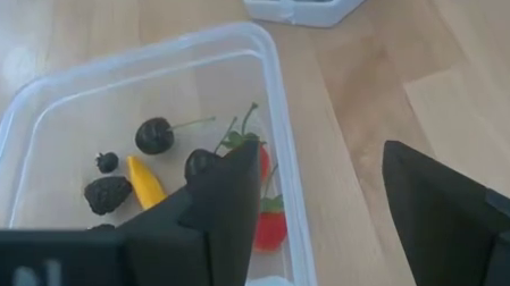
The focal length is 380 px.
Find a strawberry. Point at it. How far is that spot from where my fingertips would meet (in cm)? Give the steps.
Where the fingertips would meet: at (323, 170), depth ≈ 10.9 cm
Strawberry: at (270, 233), depth ≈ 19.9 cm
Forward = object depth − fingertip depth = 19.9 − 10.9 = 9.0 cm
Right of the fingertips ≈ -1.9 cm
Down from the fingertips ≈ 4.9 cm
Total distance = √(forward² + right² + down²) = √(9.0² + (-1.9)² + 4.9²) = 10.4 cm
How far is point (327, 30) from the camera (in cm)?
27.7
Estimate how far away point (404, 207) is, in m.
0.091
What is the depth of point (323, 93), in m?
0.252
